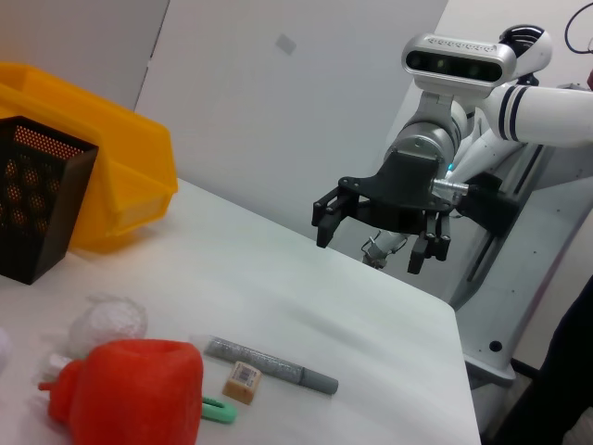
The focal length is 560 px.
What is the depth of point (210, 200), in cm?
88.7
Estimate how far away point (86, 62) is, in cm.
75.6
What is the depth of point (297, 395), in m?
0.460
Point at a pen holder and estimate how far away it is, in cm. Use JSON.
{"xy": [46, 164], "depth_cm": 42.5}
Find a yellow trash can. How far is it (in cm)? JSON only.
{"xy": [132, 184], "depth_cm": 64.0}
